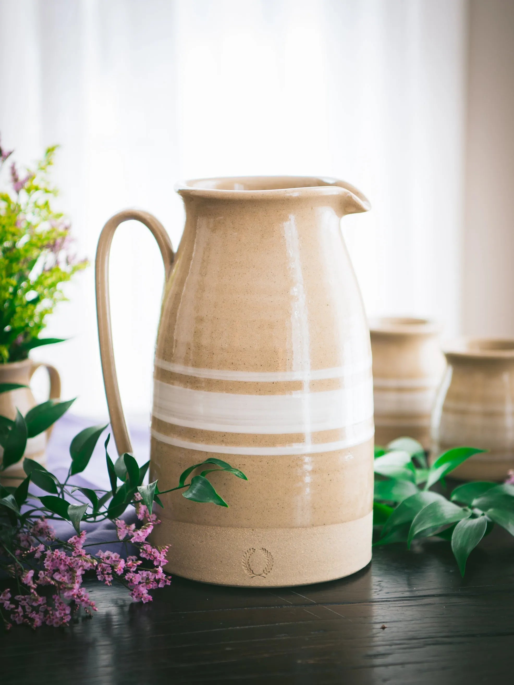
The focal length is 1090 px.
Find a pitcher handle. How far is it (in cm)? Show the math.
Location: (105, 312)
Edge pixels: (118, 452), (130, 210)
Span in the image = √((130 - 118)² + (452 - 210)²) = 242 px
Physical span ≈ 16.3 cm
Distance from the camera = focal length · physical span / span in the image = 1090 · 16.3 / 242 = 73.4 cm
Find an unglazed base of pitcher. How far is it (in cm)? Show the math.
Location: (267, 553)
Edge pixels: (153, 543), (369, 551)
Span in the image = √((369 - 153)² + (551 - 543)²) = 216 px
Physical span ≈ 13.5 cm
Distance from the camera = focal length · physical span / span in the image = 1090 · 13.5 / 216 = 68.1 cm
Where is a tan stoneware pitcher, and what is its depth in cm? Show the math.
Location: (258, 382)
Edge pixels: (244, 179), (272, 585)
Span in the image = √((272 - 244)² + (585 - 179)²) = 407 px
Physical span ≈ 25.2 cm
Distance from the camera = focal length · physical span / span in the image = 1090 · 25.2 / 407 = 67.5 cm
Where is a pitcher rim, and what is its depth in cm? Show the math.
Location: (270, 193)
Edge pixels: (174, 186), (366, 197)
Span in the image = √((366 - 174)² + (197 - 186)²) = 192 px
Physical span ≈ 12.2 cm
Distance from the camera = focal length · physical span / span in the image = 1090 · 12.2 / 192 = 69.3 cm
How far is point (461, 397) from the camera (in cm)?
89.1
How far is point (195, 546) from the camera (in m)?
0.69
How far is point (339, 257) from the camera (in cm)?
69.6
